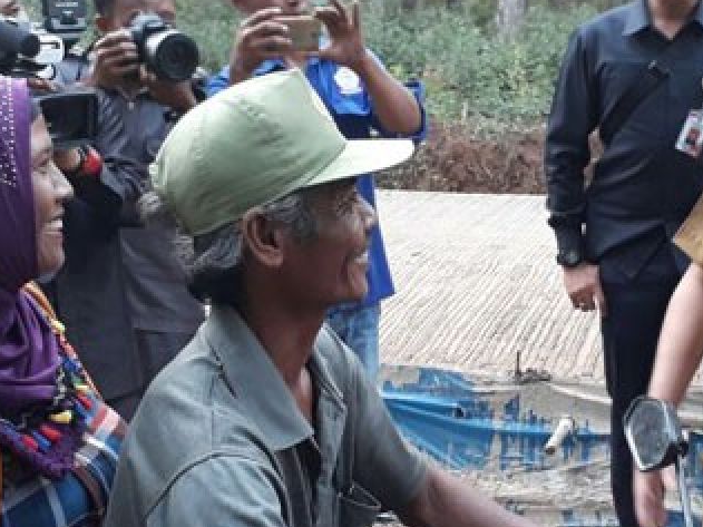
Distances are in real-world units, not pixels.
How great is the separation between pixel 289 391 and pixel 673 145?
205 centimetres

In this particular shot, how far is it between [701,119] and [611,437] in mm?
1009

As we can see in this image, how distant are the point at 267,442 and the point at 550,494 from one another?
9.98 feet

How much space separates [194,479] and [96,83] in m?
2.05

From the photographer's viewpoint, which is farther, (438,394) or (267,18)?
(438,394)

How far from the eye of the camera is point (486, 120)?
504 inches

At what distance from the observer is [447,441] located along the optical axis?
5.00 meters

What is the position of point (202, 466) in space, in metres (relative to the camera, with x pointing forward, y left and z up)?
(1.62, 0.18, -0.25)

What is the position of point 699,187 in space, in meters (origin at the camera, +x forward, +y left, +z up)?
(3.55, -0.94, 0.21)

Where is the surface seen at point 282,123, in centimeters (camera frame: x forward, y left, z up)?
(177, 9, 19)

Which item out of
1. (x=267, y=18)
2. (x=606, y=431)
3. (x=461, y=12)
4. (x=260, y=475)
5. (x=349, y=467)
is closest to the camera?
(x=260, y=475)

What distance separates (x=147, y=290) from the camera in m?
3.40

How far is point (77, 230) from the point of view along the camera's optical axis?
3322 millimetres

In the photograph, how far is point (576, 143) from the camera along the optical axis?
372cm

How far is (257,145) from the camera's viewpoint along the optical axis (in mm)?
1773

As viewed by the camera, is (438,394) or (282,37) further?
(438,394)

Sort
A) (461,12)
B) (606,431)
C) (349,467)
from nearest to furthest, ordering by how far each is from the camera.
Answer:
(349,467) → (606,431) → (461,12)

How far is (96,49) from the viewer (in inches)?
138

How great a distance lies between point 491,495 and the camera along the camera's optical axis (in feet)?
14.8

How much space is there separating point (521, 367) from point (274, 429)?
12.2ft

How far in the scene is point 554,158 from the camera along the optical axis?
147 inches

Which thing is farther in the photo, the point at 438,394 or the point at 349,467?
the point at 438,394

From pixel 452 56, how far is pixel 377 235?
39.4 feet
